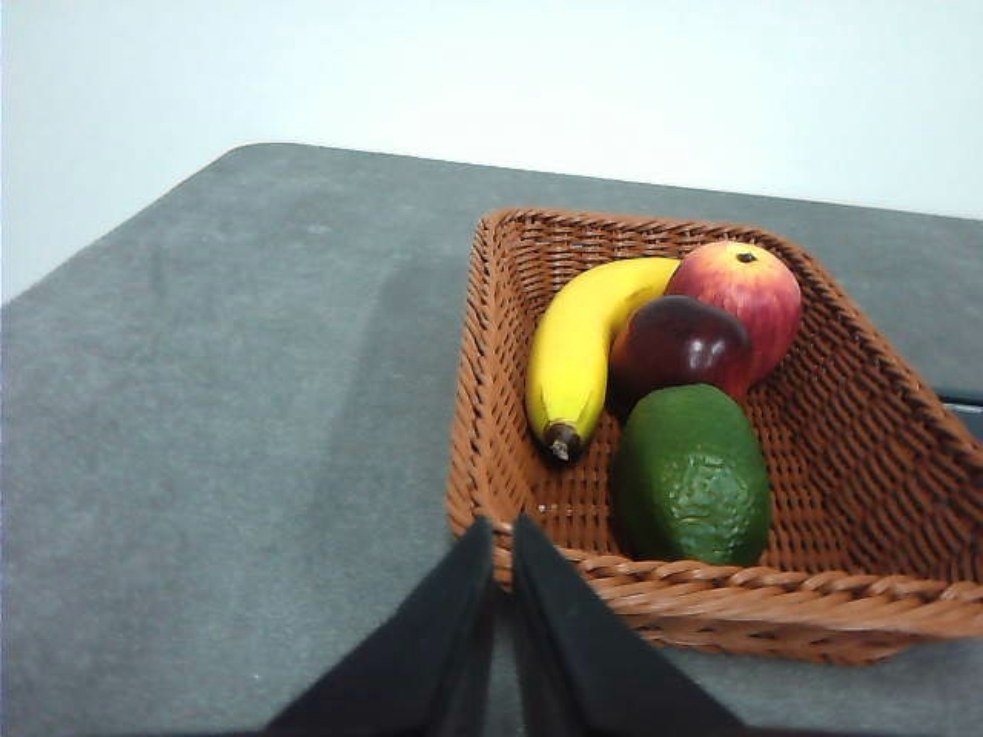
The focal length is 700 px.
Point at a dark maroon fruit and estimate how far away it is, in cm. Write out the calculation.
Location: (685, 341)
Edges: (611, 362), (748, 337)
Size in pixels = √((748 − 611)² + (362 − 337)²) = 139 px
Actual size ≈ 6.1 cm
Depth = focal length × actual size / size in pixels = 700 × 6.1 / 139 = 30.7 cm
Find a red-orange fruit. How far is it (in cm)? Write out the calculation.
Location: (739, 290)
Edges: (697, 248), (787, 349)
Size in pixels = √((787 − 697)² + (349 − 248)²) = 135 px
Actual size ≈ 6.8 cm
Depth = focal length × actual size / size in pixels = 700 × 6.8 / 135 = 35.3 cm
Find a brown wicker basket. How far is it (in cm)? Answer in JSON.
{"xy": [860, 462], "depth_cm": 29.7}
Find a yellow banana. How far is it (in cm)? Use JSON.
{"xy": [576, 350], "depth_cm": 31.7}
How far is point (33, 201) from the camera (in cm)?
73.9
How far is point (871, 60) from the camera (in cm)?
63.7
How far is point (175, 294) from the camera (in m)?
0.423
